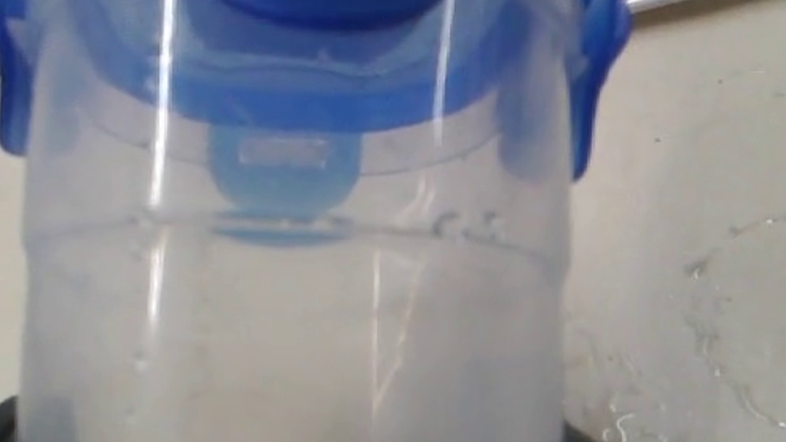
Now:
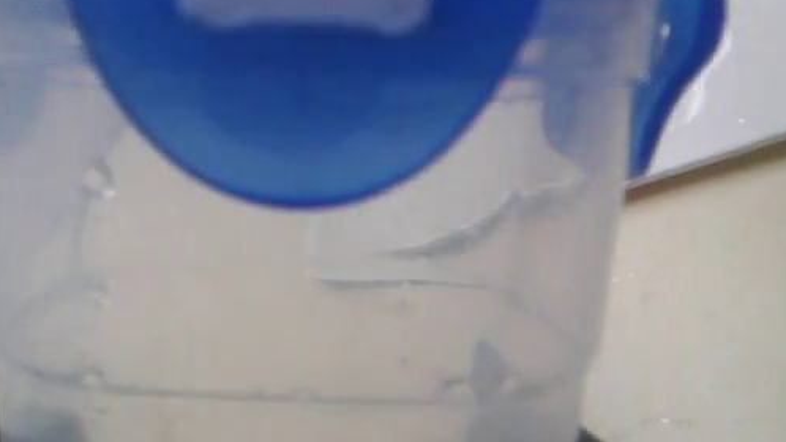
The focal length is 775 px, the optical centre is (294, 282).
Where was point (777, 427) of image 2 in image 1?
out of view
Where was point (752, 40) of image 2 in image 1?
out of view
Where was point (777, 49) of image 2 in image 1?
out of view
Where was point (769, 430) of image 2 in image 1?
out of view
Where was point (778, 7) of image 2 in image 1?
out of view
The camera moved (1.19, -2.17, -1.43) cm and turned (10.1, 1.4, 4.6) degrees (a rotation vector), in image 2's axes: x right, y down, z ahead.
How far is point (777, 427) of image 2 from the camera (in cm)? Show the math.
In image 1: out of view, so can't triangulate
Depth ≈ 19.6 cm
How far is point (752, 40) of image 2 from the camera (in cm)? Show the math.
In image 1: out of view, so can't triangulate
Depth ≈ 33.2 cm
